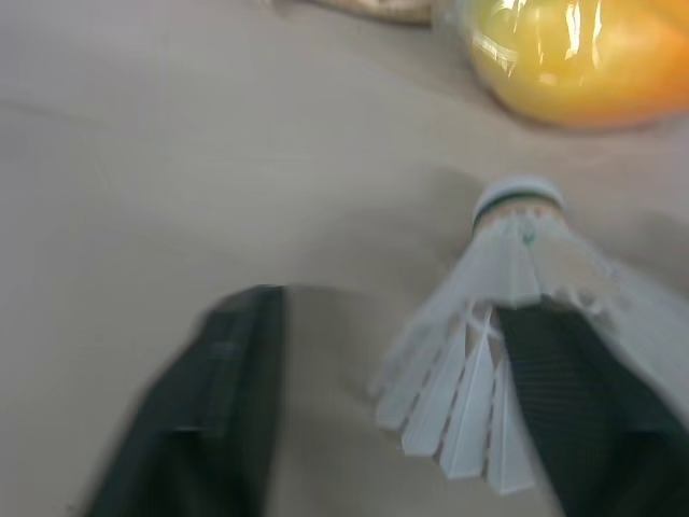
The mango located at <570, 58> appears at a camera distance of 12.7 cm.
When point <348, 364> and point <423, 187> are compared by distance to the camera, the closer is point <348, 364>.
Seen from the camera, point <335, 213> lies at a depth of 12.0 cm.
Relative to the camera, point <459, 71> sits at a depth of 16.6 cm.
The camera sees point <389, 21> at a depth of 18.1 cm.
